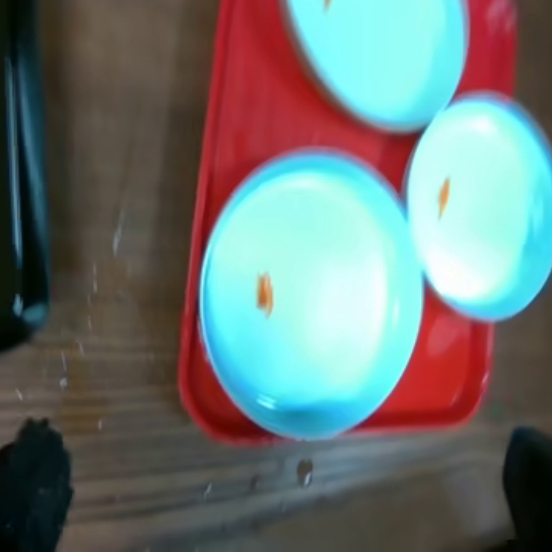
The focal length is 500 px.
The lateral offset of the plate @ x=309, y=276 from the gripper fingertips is 0.7 in right.
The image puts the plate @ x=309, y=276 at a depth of 13.5 in.
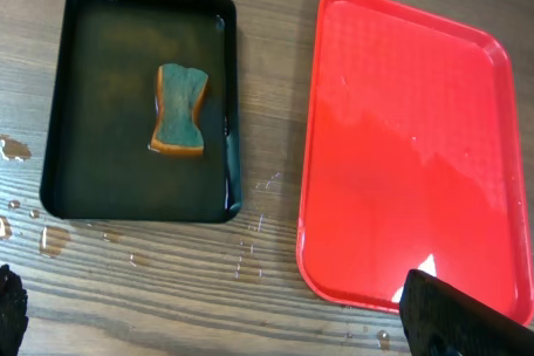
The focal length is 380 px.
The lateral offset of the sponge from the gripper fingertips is 1.3 in left.
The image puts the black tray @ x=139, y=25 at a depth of 17.2 in.
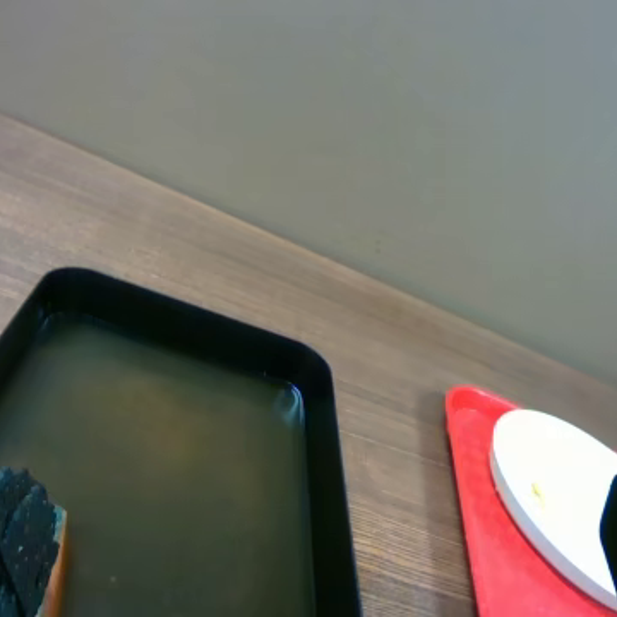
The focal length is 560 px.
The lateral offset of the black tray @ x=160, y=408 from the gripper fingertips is 3.8 in left.
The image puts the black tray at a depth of 12.7 in.
